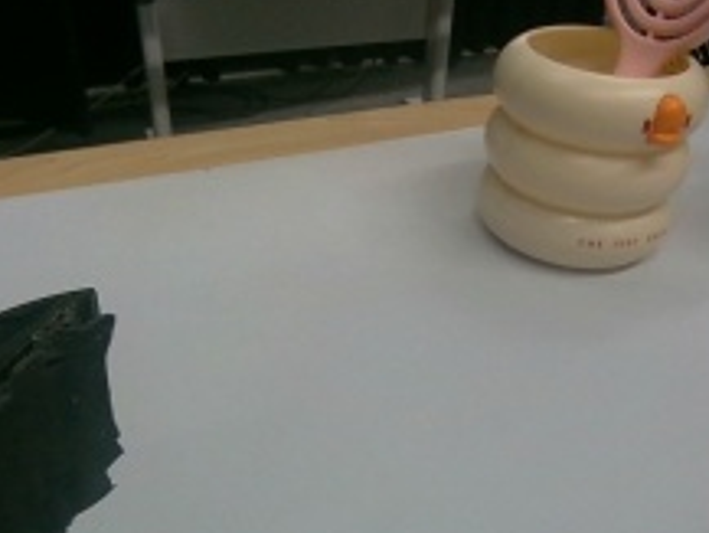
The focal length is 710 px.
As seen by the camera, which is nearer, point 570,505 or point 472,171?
point 570,505

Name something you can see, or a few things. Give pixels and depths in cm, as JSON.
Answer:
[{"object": "holder", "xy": [589, 168], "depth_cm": 32.3}]

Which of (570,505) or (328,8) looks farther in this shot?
(328,8)

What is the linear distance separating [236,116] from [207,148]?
5.190 ft

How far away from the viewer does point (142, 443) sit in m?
0.258

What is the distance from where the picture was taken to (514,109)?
13.14 inches

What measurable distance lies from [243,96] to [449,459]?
6.544ft

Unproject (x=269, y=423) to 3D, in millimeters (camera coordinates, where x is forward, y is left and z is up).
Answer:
(267, 32, -59)

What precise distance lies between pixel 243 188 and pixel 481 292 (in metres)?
0.160

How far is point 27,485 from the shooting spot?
71 mm

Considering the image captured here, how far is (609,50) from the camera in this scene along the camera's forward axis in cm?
36.6

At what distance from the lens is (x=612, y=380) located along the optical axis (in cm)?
29.0

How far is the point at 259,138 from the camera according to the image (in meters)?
0.518

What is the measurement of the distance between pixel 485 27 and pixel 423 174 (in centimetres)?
214.5

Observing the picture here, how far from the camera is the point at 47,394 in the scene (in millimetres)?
74

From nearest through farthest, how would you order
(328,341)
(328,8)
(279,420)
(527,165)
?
(279,420) < (328,341) < (527,165) < (328,8)

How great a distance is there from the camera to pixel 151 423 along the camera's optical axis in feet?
0.872

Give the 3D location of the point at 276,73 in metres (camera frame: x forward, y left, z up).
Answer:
(2.288, 0.244, 0.608)
